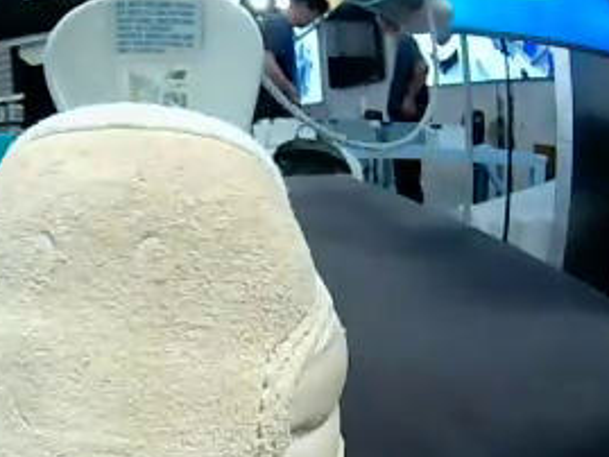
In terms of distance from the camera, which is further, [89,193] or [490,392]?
[490,392]

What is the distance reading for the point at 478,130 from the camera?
3713 mm

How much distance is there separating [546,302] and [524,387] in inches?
5.89

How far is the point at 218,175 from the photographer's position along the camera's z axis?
7.3 cm

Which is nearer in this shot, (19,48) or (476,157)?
(476,157)

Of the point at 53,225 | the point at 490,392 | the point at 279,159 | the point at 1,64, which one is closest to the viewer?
the point at 53,225

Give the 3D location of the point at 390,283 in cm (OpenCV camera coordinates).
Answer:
(6.9, 4.2, 37.6)

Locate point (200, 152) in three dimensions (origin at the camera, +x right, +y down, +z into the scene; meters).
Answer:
(-0.016, -0.012, 0.073)

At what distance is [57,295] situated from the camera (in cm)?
6.2

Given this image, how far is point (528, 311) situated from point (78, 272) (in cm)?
33.8

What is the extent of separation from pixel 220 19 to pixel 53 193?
110mm

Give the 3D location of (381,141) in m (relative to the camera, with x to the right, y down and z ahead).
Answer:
(0.390, -0.425, 2.318)

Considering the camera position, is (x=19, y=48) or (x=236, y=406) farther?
(x=19, y=48)

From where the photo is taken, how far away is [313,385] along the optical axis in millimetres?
74

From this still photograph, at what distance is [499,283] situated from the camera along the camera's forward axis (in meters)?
0.387

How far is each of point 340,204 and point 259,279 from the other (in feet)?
2.151

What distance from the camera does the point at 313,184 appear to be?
0.959 metres

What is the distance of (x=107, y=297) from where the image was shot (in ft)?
0.210

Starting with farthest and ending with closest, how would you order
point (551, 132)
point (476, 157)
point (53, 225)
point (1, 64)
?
point (1, 64) > point (551, 132) > point (476, 157) > point (53, 225)

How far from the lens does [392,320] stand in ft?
1.006

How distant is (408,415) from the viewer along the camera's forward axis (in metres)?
0.201

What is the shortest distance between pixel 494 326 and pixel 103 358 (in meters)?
0.289

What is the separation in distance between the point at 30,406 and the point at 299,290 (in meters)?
0.045
